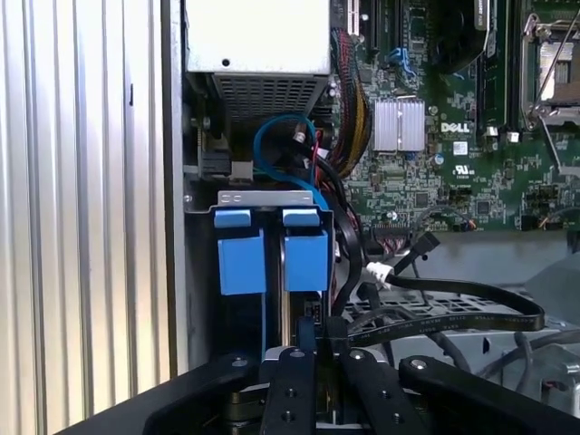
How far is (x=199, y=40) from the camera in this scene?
0.494 feet

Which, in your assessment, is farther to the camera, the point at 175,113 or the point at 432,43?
the point at 432,43

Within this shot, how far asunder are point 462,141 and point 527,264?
0.447 ft

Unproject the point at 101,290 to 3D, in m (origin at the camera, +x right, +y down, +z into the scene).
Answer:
(-0.166, 0.061, 0.312)

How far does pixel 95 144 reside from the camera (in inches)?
12.08

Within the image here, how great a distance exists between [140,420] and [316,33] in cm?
15.4

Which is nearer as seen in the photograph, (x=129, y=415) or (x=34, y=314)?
(x=129, y=415)

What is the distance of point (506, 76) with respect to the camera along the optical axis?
0.284m

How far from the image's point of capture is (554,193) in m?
0.318

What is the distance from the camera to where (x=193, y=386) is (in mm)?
97

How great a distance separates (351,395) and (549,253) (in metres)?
0.334

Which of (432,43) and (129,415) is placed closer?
(129,415)

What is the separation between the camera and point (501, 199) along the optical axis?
32.0 centimetres

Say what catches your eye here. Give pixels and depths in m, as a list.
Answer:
- loose white plug (379, 273): 0.307 m

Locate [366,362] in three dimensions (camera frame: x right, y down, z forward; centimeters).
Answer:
(2.4, 4.4, 11.1)

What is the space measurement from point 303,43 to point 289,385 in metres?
0.135

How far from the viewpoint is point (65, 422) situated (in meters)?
0.314

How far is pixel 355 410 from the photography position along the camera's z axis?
0.315 feet
